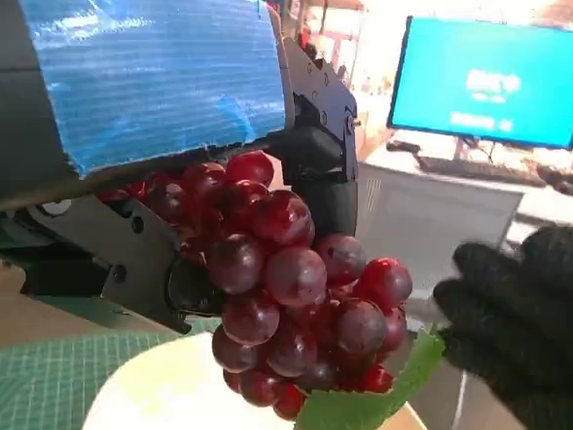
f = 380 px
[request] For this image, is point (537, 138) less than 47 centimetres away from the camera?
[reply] No.
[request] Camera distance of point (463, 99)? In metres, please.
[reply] Roughly 1.171 metres.
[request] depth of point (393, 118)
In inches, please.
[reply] Roughly 48.8 inches.
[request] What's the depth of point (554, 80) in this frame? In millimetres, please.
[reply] Roughly 1098 millimetres.
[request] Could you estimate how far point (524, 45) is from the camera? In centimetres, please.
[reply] Roughly 109.2 centimetres.
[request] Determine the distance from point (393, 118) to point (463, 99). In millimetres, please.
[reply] Roughly 215 millimetres.
